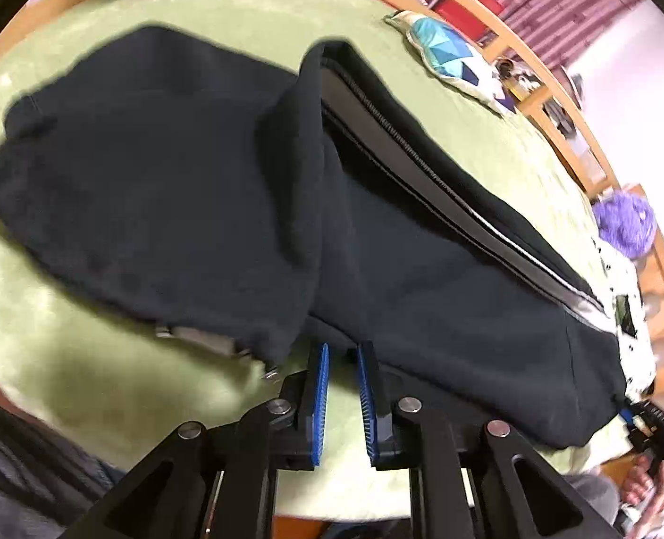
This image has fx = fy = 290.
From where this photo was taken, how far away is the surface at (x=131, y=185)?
Close to 5.0 inches.
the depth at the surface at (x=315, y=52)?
Roughly 5.6 inches from the viewpoint.
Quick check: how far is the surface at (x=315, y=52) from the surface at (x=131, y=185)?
About 5.2 inches.
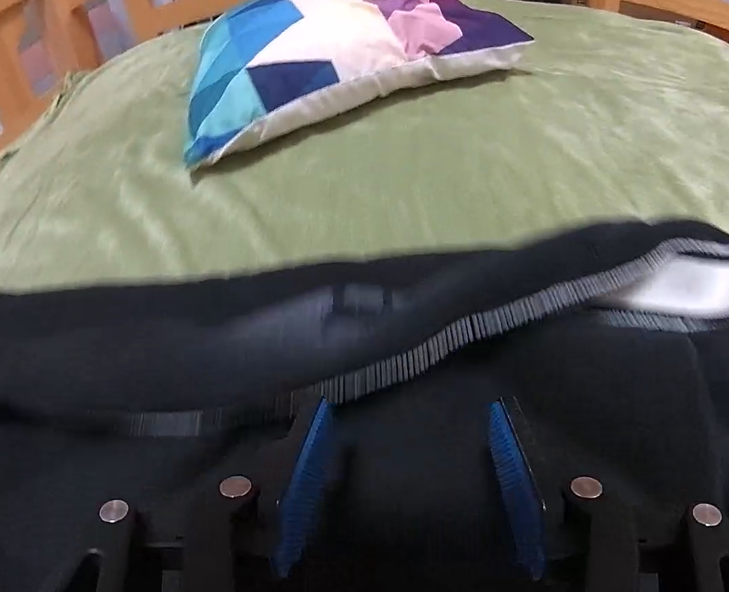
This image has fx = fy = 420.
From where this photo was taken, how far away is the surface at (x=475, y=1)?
Close to 22.1 inches.
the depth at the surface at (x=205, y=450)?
Roughly 6.6 inches from the viewpoint.
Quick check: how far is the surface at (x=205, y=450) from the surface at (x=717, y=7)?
About 40.4 inches.
